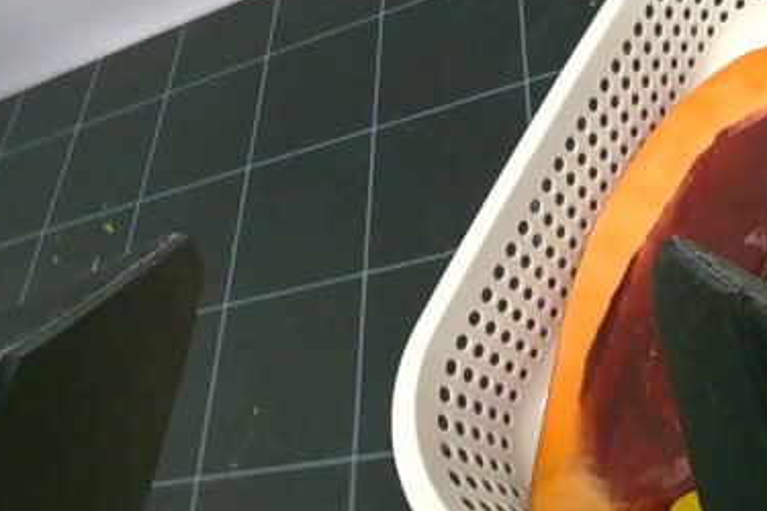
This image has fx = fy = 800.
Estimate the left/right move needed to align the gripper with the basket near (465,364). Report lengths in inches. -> right 0.6
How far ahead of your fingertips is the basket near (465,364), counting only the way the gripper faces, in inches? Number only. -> 2.9
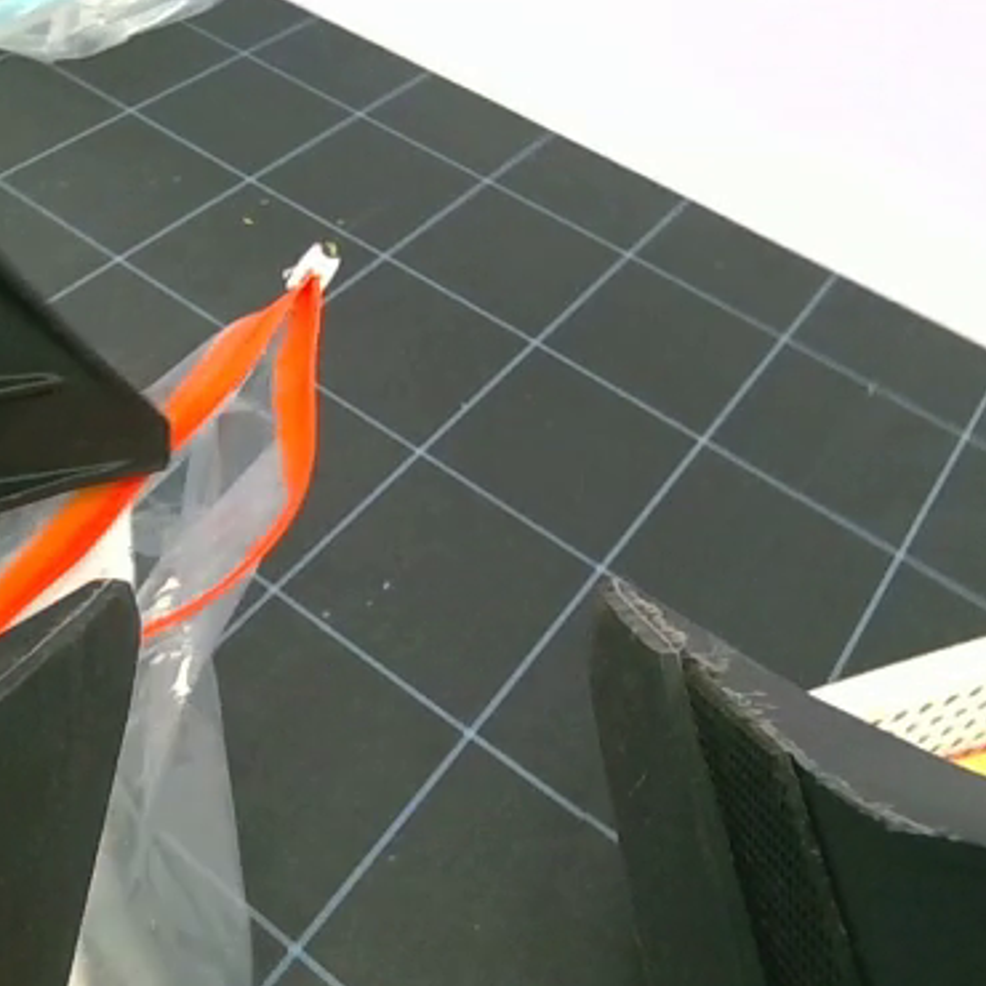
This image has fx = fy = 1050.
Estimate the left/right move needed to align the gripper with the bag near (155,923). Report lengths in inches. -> left 2.9
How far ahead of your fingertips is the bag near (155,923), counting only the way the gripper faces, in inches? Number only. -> 1.3
